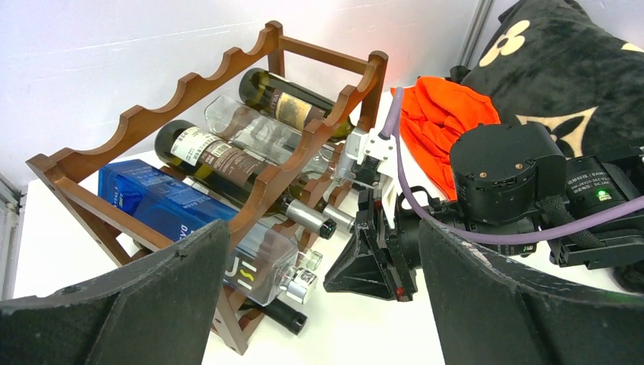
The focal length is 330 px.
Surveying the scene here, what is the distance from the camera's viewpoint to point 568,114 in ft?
1.954

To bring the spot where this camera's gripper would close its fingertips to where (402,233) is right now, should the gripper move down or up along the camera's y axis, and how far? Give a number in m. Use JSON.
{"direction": "down", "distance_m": 0.024}

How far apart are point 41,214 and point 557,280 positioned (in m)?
0.789

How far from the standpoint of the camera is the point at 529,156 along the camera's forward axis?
206 mm

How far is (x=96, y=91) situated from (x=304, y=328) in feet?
1.883

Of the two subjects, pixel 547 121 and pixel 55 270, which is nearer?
pixel 55 270

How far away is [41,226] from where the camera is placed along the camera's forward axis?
1.921 feet

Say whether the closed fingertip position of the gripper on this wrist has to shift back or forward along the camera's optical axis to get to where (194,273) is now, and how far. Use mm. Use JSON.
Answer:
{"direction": "back", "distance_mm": 42}

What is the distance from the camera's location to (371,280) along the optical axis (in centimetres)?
31.7

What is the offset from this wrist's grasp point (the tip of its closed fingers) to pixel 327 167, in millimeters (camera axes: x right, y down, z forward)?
(3, -44, 362)

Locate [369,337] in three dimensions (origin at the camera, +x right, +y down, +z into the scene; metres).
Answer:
(0.063, 0.229, 0.487)

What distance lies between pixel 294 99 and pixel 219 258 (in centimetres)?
46.3

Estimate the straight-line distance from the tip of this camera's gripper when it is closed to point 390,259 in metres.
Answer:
0.152

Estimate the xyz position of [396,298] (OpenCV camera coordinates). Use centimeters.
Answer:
(6.6, 10.8, 30.9)

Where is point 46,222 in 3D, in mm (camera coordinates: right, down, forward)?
(-513, 71, 593)

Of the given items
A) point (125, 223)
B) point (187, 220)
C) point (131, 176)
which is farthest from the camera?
point (131, 176)

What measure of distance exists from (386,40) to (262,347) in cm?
75.5

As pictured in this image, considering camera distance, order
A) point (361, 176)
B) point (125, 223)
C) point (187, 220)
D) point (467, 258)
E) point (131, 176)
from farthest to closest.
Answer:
point (131, 176)
point (187, 220)
point (125, 223)
point (361, 176)
point (467, 258)

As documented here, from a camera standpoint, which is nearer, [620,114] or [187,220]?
[187,220]

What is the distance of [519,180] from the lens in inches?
8.17

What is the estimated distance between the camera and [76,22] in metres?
0.532

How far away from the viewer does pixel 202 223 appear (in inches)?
14.38

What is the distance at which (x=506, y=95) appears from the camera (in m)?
0.680

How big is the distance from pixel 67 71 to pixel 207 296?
656 mm

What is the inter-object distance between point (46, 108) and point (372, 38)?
27.76 inches

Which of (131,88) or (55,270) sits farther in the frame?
(131,88)

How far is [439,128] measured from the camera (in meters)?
0.753
